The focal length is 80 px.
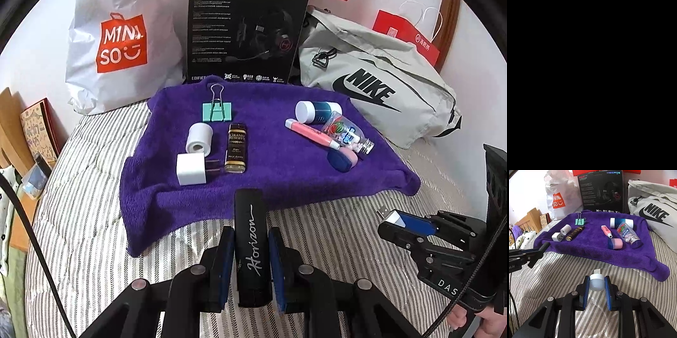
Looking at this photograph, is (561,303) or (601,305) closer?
(561,303)

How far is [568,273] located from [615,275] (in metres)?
0.103

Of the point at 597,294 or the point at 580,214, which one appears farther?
the point at 580,214

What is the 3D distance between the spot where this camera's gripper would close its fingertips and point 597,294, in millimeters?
31

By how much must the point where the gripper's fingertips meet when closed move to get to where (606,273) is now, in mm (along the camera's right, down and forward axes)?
(20, -3, 31)

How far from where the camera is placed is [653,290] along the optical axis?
0.112 m

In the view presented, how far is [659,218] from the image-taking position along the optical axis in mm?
164

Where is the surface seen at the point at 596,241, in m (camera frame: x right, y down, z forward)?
(0.010, -0.036, 0.222)

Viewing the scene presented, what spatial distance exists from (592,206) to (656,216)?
30.3 centimetres

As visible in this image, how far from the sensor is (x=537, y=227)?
70.7 cm

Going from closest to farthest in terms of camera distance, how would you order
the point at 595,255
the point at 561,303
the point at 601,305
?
the point at 561,303 < the point at 601,305 < the point at 595,255

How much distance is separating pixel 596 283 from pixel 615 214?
0.884ft

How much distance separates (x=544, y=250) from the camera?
0.525ft

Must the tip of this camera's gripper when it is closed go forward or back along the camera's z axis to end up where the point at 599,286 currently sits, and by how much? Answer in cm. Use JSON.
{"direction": "back", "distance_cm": 2.1}

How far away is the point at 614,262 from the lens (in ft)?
0.525

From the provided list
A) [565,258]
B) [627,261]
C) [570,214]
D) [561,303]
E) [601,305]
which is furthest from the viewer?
[570,214]

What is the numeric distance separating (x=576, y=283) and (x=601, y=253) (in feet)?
0.260

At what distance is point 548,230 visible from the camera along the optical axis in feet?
1.192

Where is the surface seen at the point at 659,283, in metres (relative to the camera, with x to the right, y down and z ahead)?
(0.139, 0.060, 0.115)

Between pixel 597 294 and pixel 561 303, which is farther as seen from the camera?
pixel 597 294

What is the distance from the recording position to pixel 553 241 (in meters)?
0.203

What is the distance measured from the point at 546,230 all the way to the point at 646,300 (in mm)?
481

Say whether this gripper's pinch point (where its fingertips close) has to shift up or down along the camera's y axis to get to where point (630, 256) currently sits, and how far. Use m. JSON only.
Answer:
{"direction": "up", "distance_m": 0.039}

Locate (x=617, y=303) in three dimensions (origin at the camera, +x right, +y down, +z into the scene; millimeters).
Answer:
(23, 48, 65)

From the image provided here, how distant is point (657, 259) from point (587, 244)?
0.196 metres

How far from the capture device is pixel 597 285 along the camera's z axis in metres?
0.106

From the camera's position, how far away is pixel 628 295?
6.8 cm
